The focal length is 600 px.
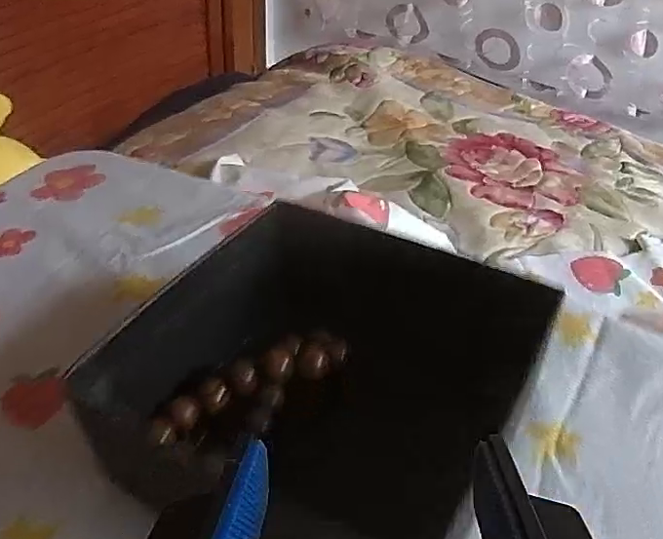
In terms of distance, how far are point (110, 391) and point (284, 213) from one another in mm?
105

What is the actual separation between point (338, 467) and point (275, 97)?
100.4 centimetres

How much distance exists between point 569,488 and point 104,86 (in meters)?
1.056

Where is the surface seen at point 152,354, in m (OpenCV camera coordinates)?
(-0.065, 0.030, 0.209)

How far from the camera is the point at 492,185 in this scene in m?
0.939

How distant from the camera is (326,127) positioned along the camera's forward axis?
3.462ft

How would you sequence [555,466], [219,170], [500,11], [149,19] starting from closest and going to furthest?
[555,466], [219,170], [149,19], [500,11]

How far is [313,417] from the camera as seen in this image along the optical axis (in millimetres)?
229

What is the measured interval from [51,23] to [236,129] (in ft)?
1.238

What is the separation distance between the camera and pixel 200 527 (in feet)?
0.286

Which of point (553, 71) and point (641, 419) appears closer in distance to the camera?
point (641, 419)

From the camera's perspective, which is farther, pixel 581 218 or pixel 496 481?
pixel 581 218

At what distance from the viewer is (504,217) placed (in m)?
0.862

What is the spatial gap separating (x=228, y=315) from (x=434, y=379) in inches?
3.47

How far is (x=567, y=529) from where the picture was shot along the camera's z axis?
8.3cm

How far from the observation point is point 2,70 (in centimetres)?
81.1

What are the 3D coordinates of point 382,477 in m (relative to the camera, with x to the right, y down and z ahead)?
(0.018, 0.075, 0.208)

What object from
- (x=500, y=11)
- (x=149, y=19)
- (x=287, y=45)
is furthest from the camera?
(x=287, y=45)

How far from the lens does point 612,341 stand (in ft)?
0.873

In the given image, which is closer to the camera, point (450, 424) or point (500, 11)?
point (450, 424)

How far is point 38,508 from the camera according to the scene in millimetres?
195

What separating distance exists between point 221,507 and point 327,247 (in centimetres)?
16.5

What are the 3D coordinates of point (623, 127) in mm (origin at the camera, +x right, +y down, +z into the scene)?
(967, -490, 1805)
